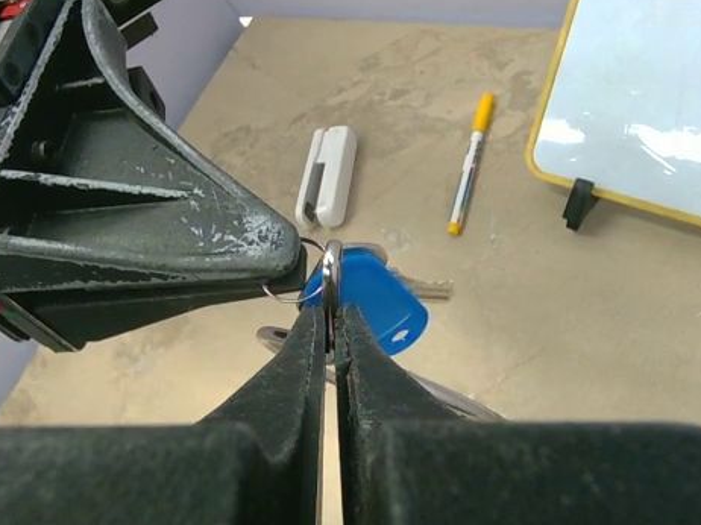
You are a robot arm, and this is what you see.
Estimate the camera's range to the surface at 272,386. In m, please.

I'd estimate 0.091 m.

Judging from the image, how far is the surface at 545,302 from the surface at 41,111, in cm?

About 36.9 cm, straight-line.

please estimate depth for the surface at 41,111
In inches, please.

6.4 in from the camera.

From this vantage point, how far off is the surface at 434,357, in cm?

Somewhere near 45.8 cm.

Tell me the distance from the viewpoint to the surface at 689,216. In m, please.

Estimated at 0.401 m.

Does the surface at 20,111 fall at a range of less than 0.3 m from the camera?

yep

